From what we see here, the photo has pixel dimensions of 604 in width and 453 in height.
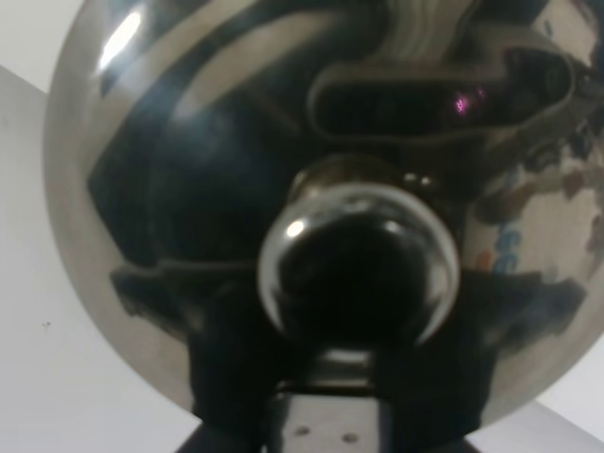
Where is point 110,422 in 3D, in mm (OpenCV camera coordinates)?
(-119, 124, 363)

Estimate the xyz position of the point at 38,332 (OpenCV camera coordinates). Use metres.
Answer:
(-0.169, 0.070, 0.373)

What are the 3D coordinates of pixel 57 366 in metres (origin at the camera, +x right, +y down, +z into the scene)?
(-0.155, 0.091, 0.369)

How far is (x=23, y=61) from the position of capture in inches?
12.88

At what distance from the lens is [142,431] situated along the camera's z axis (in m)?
0.366

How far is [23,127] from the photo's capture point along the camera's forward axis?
1.270ft

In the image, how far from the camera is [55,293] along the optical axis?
38.3cm

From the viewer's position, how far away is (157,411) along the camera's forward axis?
373mm

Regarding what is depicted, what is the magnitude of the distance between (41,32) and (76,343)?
19.3cm

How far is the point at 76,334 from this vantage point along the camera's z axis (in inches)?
14.87

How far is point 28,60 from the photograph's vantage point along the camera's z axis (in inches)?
12.78

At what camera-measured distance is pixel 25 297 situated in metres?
0.377

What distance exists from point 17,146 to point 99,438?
0.199m

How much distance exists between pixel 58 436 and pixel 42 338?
0.203 ft

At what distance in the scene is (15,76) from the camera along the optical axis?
0.345m
